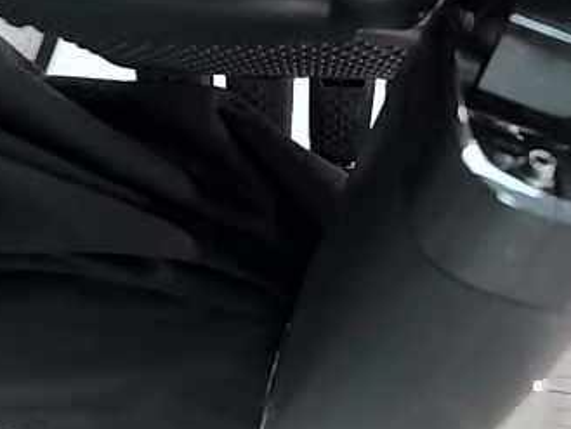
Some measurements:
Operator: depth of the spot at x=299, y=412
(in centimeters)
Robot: I'd estimate 9.3 cm.
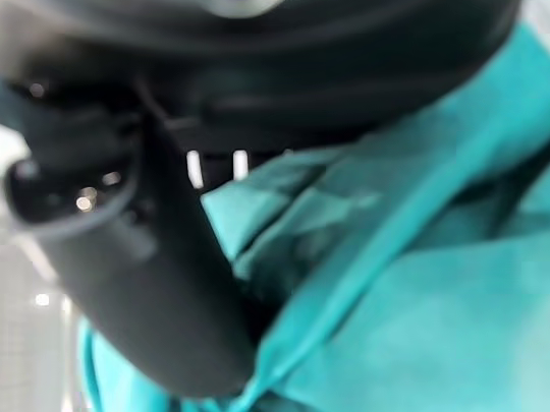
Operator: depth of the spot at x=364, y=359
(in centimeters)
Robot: I'd estimate 7.9 cm.
